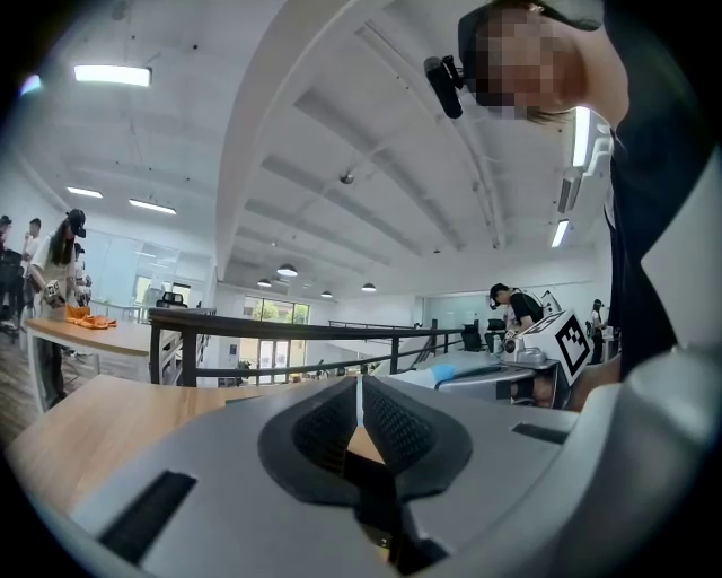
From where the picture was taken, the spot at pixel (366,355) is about 747 cm away.
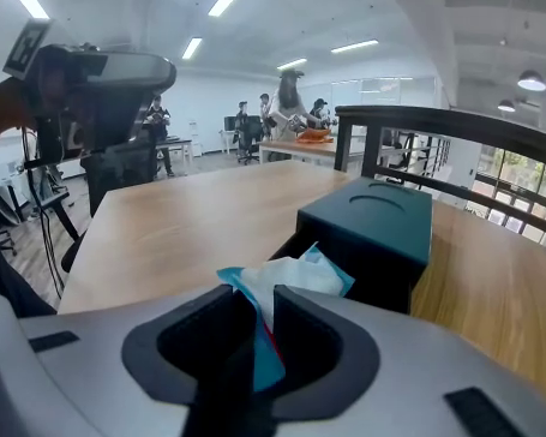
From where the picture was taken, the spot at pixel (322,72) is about 475 cm away.
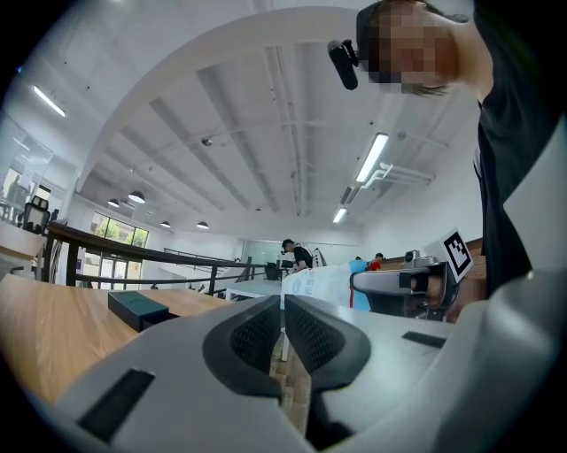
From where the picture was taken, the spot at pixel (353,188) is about 282 cm away.
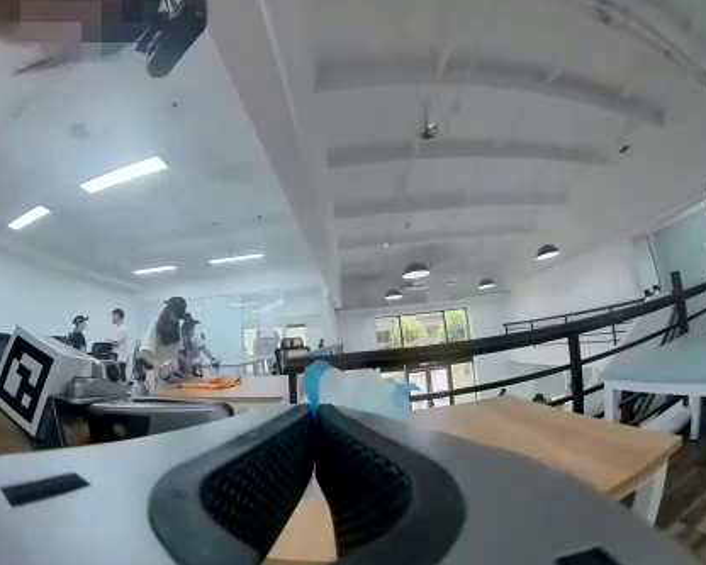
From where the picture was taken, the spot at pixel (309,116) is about 273 cm away.
